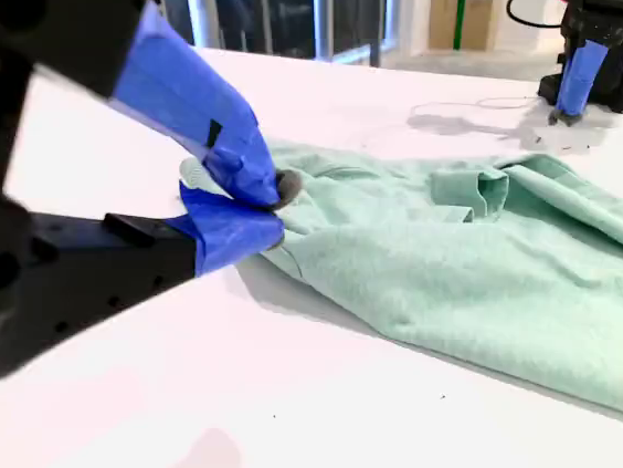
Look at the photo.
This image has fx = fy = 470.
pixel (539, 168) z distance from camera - 23.8 centimeters
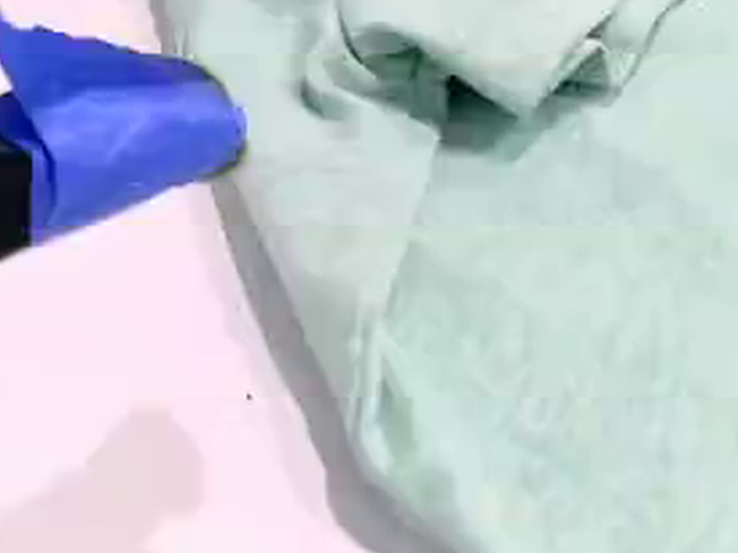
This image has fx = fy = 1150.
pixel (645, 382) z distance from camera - 15.3 centimeters
